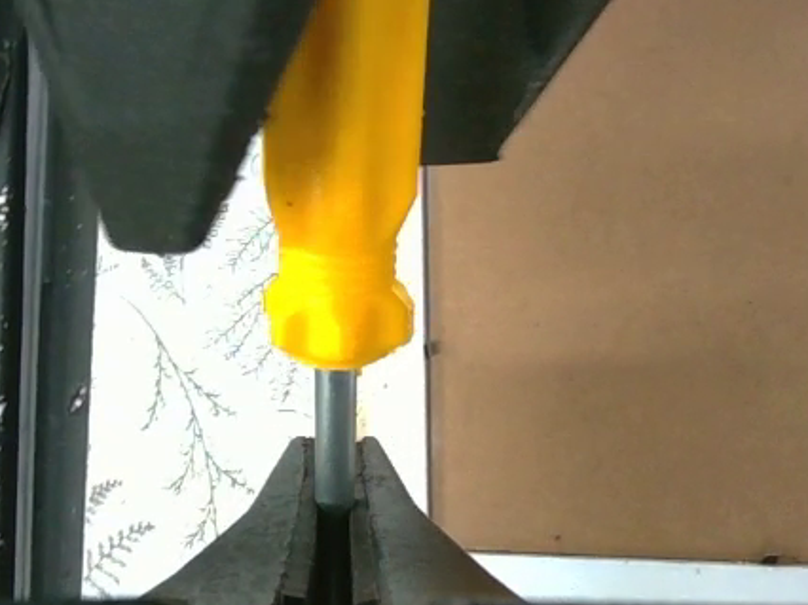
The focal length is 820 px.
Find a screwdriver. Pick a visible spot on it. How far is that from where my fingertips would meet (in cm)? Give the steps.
Where the fingertips would meet: pixel (335, 455), depth ≈ 14.9 cm
Screwdriver: pixel (346, 107), depth ≈ 7.7 cm
Forward = object depth - fingertip depth = 7.7 - 14.9 = -7.2 cm
Right of the fingertips ≈ 0.1 cm
Down from the fingertips ≈ -4.1 cm
Total distance = √(forward² + right² + down²) = √((-7.2)² + 0.1² + (-4.1)²) = 8.3 cm
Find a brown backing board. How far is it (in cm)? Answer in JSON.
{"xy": [782, 306], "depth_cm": 21.7}
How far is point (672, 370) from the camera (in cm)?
22.4
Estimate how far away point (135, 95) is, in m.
0.065
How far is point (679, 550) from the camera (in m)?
0.221
